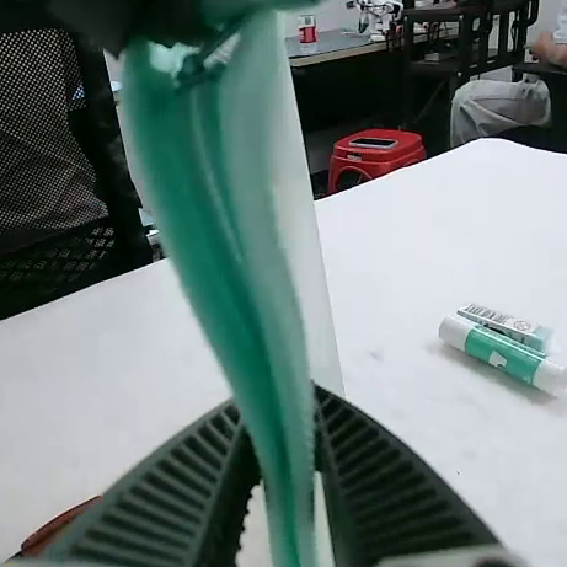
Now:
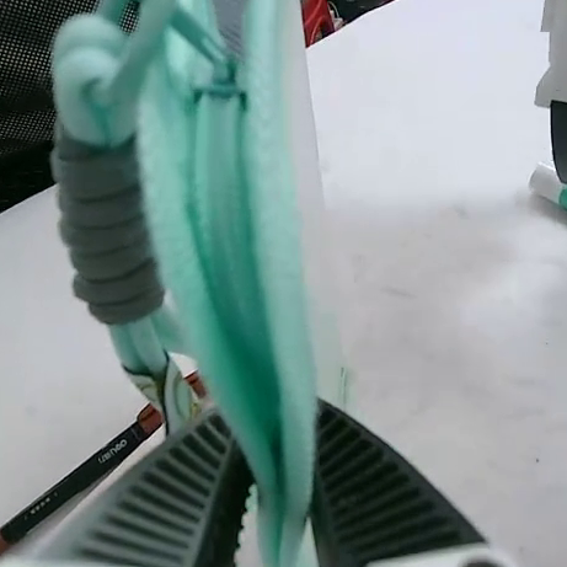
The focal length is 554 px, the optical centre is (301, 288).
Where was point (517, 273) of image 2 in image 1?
[431, 410]
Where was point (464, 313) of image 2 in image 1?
hidden
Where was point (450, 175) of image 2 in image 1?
[370, 329]
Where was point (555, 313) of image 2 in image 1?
[467, 444]
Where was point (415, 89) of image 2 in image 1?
[340, 265]
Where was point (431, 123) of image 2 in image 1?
[354, 290]
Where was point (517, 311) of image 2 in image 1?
[432, 443]
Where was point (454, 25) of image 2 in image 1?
[375, 222]
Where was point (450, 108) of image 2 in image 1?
[371, 280]
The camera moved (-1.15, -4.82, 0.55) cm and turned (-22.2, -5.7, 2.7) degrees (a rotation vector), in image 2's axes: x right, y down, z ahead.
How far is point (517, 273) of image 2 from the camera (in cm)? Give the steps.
Same point in image 1: (431, 410)
Lens distortion: small
Without the rotation = (431, 410) rotated by (22.2, 5.7, -2.7) degrees = (491, 185)
Disparity in y = 185 - 273 = -88 px
Pixels from centre = 185 - 288 = -103 px
Depth = (focal length * move down - pixels from centre * move ahead) / disparity = (554 * (-4.82) - (-103) * 0.55) / (-88) = (-2670.28 - (-56.65)) / (-88) = -2613.63 / (-88) = 29.7 cm
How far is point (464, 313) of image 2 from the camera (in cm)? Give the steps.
Same point in image 1: hidden, so can't triangulate
Depth by eye: about 28.5 cm
